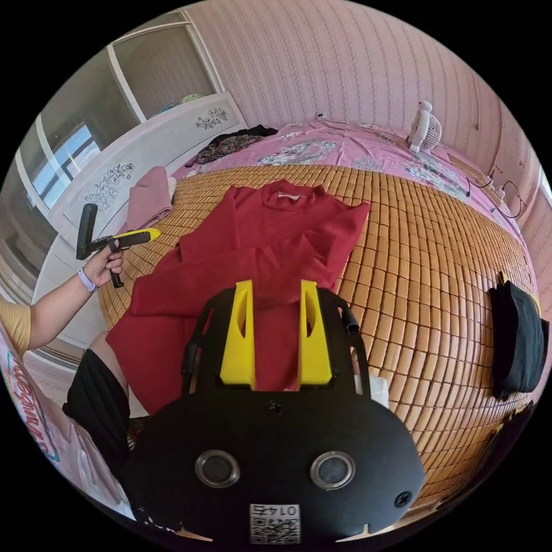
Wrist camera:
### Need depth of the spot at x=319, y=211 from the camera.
Roughly 33.1 centimetres from the viewpoint.

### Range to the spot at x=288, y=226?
Estimated at 33.0 centimetres.

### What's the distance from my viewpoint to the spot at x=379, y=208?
I'd estimate 31.3 centimetres.

